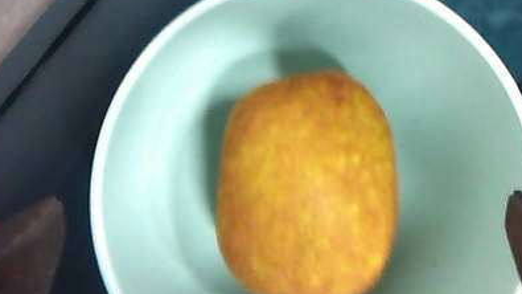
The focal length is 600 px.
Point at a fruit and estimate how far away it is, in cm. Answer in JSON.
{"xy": [308, 191], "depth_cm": 17.1}
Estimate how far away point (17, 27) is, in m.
0.225
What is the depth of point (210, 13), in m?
0.179
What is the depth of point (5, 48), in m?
0.224
